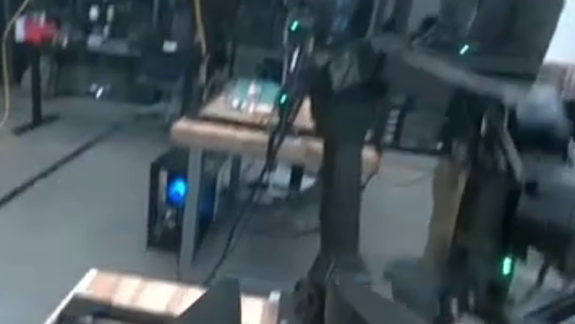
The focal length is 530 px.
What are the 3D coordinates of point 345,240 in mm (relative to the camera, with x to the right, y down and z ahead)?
(74, 102, 682)

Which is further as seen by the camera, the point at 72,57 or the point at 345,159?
the point at 72,57

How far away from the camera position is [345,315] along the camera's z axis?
9.1 centimetres

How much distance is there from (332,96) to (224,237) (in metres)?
2.22

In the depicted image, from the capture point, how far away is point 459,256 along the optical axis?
473 millimetres

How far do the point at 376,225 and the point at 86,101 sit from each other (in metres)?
3.49

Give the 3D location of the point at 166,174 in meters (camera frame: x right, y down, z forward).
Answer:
(-0.628, 0.064, 2.664)

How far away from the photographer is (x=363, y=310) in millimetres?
87

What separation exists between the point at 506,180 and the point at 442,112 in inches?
3.68

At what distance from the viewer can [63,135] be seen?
4.75 m

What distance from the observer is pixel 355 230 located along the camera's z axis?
687 mm

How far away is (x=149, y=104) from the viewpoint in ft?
17.51

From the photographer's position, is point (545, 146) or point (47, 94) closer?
point (545, 146)

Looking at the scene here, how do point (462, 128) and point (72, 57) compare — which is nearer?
point (462, 128)

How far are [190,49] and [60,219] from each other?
6.942 ft

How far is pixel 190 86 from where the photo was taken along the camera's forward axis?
15.353 ft

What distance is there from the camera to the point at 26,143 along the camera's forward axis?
440.0cm

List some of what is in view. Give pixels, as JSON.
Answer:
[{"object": "person", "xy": [512, 21]}]
